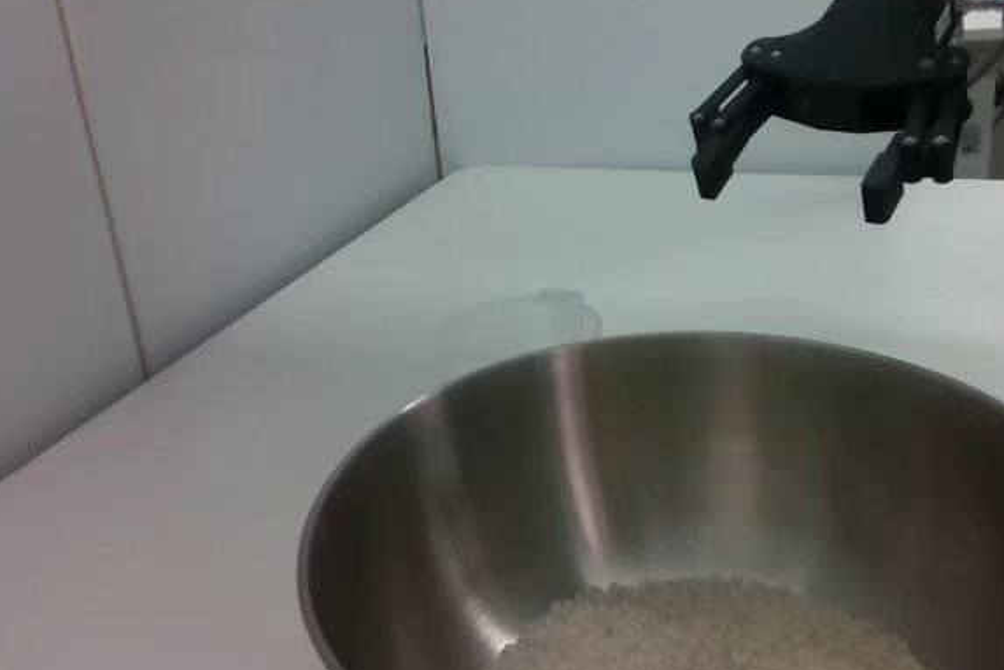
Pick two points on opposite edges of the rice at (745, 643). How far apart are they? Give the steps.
Actual size ≈ 12.8 cm
Endpoints: (516, 643), (903, 643)
Size in the image = 903 - 516 = 387 px
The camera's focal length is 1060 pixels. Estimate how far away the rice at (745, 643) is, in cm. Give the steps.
Distance = focal length * actual size / size in the image = 1060 * 12.8 / 387 = 35.1 cm
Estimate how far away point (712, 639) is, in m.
0.368
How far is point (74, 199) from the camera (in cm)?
56.4
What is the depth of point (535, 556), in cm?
38.9
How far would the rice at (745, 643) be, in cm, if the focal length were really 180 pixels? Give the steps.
Distance = focal length * actual size / size in the image = 180 * 12.8 / 387 = 6.0 cm
